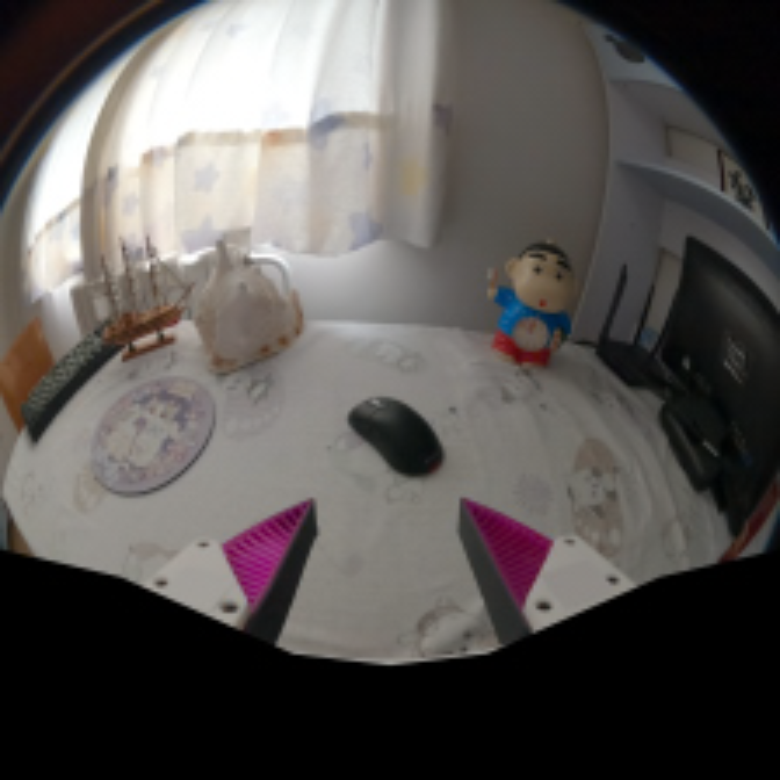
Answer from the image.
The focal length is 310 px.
Question: Does the small dark mouse span less than 4cm in width? (yes/no)
Answer: no

Question: In comparison with the small dark mouse, is the model ship positioned left or right in the photo?
Answer: left

